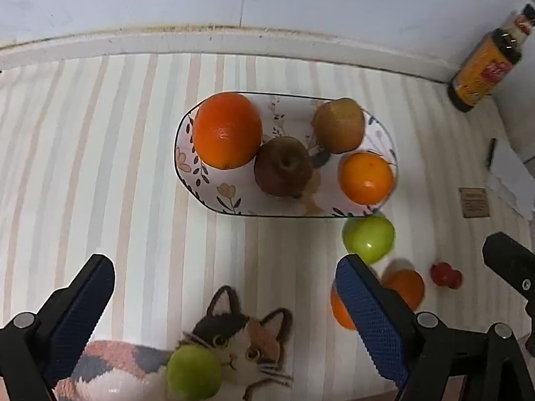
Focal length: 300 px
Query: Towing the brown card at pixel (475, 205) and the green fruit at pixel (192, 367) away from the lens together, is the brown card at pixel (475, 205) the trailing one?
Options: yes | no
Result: no
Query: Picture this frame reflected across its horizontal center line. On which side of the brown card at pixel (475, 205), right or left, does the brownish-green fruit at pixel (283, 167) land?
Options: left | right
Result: left
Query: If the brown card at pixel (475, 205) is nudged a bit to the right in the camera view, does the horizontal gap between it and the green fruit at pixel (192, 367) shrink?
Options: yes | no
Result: no
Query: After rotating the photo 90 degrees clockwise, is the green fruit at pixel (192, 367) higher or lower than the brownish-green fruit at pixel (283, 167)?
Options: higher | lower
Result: higher
